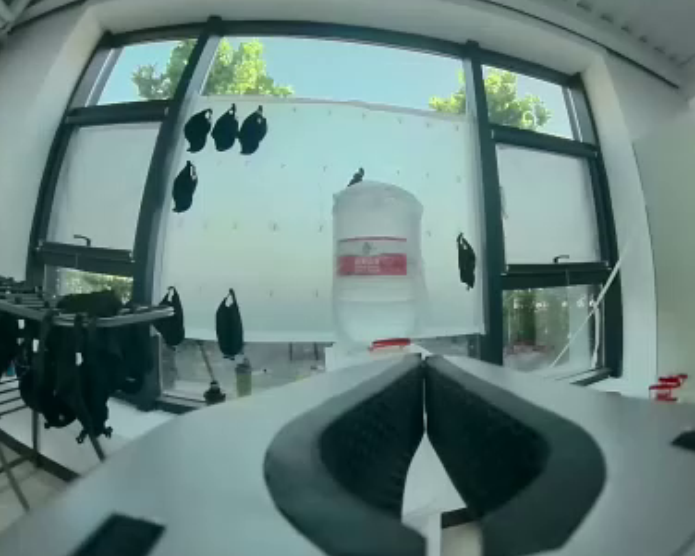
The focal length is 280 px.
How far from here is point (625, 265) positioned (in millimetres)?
1202

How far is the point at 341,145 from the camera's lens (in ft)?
4.585

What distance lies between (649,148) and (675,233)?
543 mm

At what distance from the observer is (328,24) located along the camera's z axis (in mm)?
1372

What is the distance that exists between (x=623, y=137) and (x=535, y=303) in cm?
124.7

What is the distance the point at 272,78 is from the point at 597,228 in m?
2.295

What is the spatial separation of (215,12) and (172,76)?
0.510 metres

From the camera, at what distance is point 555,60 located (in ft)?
4.040

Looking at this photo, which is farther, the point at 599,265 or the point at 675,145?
the point at 599,265

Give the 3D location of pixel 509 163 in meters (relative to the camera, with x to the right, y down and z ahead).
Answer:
(0.925, -0.646, 1.336)

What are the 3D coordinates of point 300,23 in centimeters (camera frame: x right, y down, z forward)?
(-40.8, -160.0, 137.6)

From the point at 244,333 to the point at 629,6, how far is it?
3.292 m

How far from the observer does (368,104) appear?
54.99 inches

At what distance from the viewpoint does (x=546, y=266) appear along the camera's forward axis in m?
1.282

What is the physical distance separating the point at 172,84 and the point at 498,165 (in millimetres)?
2077

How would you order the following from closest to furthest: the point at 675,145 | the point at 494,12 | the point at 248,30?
the point at 675,145, the point at 494,12, the point at 248,30

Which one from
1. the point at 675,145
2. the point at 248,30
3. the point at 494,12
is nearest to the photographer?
the point at 675,145

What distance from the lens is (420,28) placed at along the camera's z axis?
128.9cm

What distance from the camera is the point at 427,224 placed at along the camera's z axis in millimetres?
1380

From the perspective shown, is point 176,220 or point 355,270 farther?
point 176,220

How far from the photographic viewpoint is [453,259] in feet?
4.505

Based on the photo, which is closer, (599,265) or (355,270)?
(355,270)

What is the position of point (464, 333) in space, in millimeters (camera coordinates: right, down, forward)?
(586, 305, 1371)
